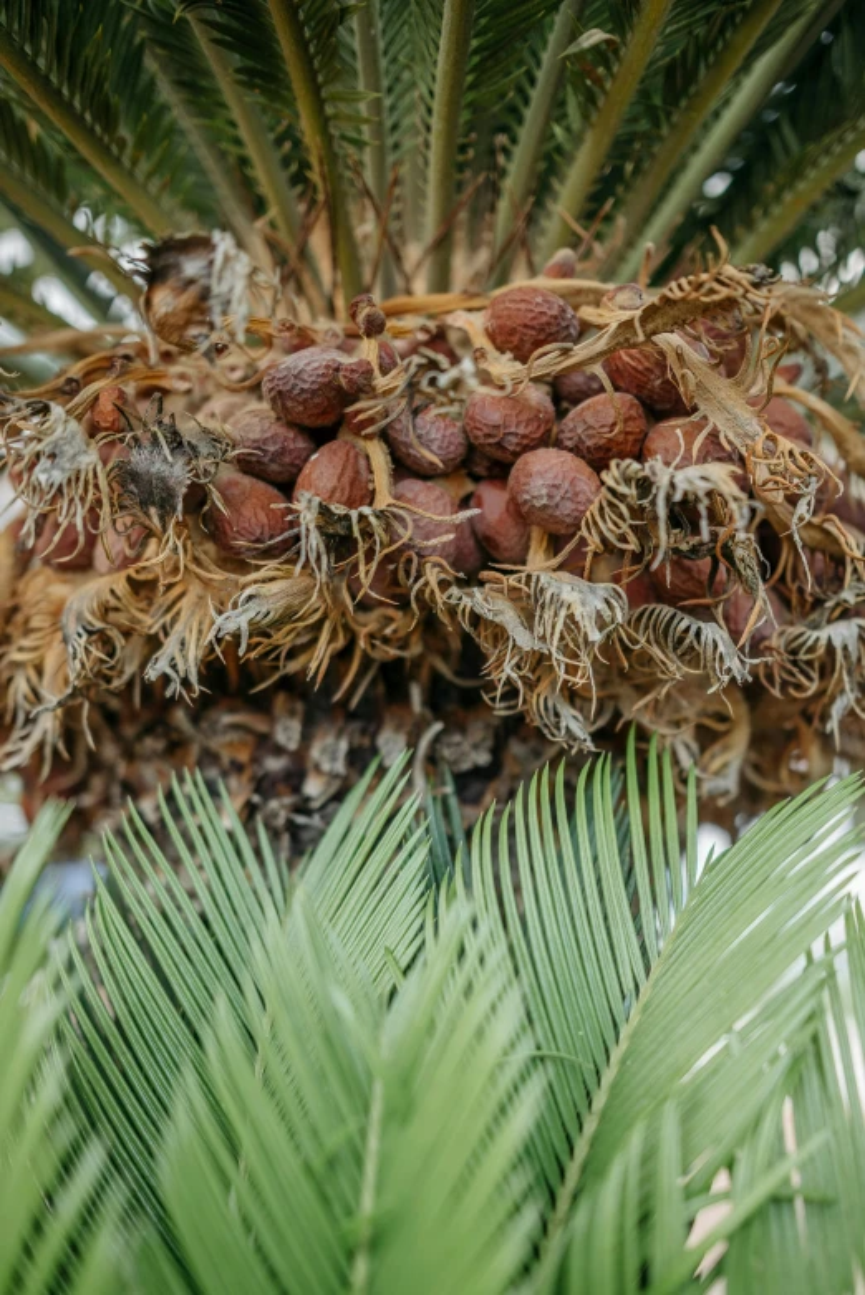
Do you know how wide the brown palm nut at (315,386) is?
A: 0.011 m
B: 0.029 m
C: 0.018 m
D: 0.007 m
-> B
